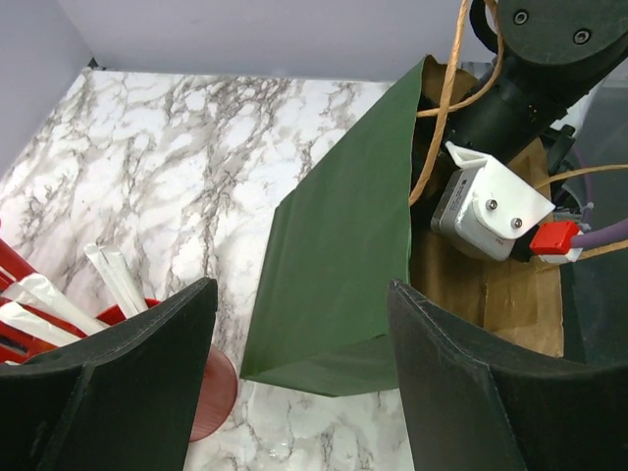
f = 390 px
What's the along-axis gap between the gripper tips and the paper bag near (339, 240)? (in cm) 9.0 cm.
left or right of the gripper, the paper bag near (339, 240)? Right.
